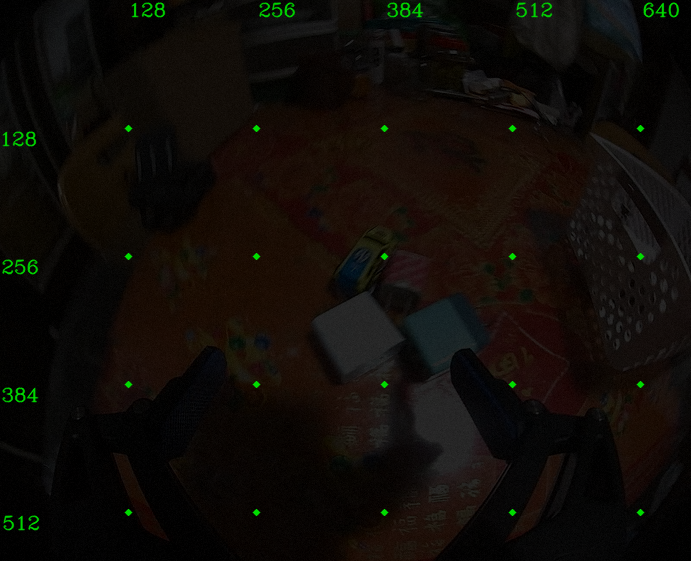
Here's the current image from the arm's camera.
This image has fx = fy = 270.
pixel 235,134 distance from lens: 16.8 inches
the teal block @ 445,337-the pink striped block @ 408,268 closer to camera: The teal block
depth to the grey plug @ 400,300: 7.6 inches
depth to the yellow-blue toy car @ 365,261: 7.9 inches
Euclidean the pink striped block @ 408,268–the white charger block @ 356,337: 2.5 inches
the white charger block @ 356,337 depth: 6.5 inches
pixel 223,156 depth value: 14.9 inches
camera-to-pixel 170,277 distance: 9.5 inches
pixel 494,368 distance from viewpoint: 6.8 inches
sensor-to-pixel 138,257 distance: 10.3 inches
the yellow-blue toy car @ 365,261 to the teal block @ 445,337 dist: 3.2 inches
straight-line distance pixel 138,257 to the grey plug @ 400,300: 12.0 inches
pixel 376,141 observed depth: 14.6 inches
